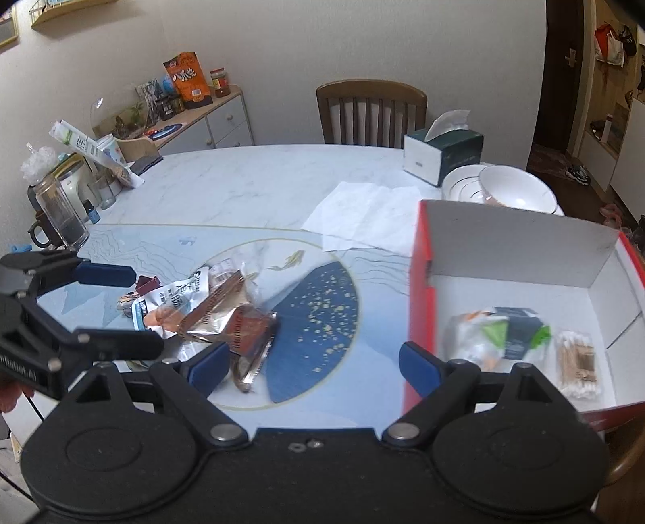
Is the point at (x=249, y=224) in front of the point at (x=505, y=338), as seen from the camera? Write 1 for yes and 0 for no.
0
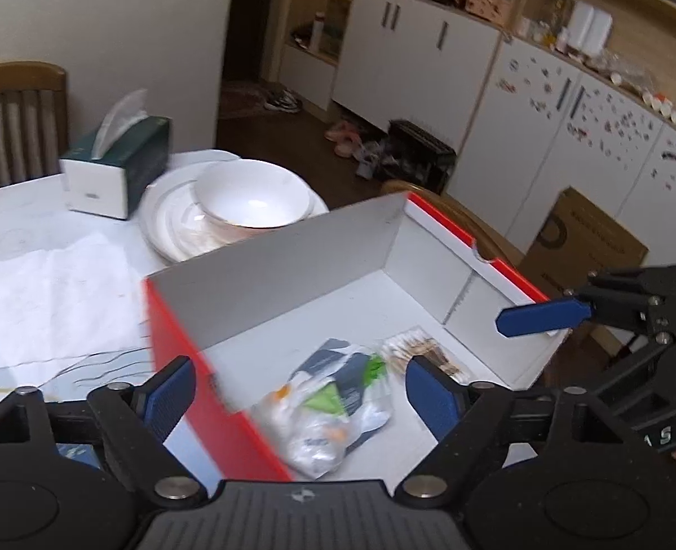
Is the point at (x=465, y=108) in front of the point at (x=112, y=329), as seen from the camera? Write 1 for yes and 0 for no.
0
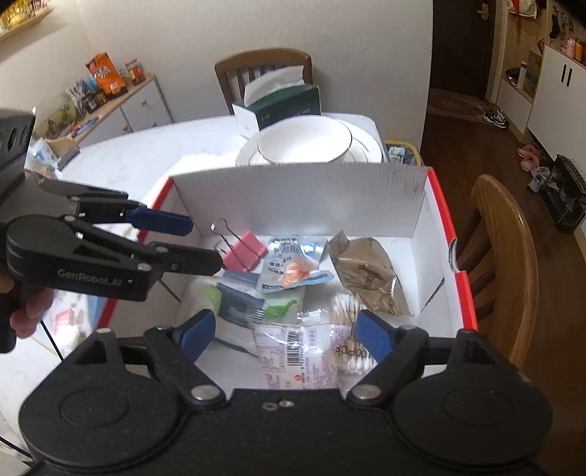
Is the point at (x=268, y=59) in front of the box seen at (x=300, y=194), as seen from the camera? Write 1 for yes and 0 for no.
0
